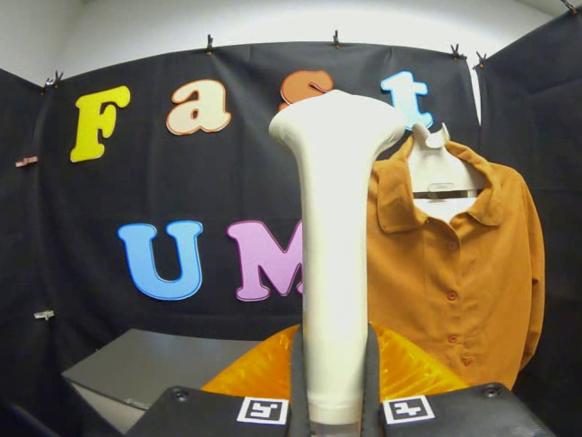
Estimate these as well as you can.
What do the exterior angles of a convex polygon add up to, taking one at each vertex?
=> They add up to 360 degrees.
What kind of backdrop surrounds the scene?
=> Black fabric curtains
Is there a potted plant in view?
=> No, there is no potted plant in view.
Where along the depth axis is the spot at pixel (328,317), counting from the camera?
=> 11.8 cm.
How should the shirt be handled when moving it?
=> Lift it by its hanger so the fabric doesn't get creased.
Quick one: the small square black-and-white tag at (262,410) or the spot at pixel (357,18), which is farther out from the camera?
=> The spot at pixel (357,18).
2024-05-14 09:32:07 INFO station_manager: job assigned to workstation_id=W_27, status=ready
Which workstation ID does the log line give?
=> W_27
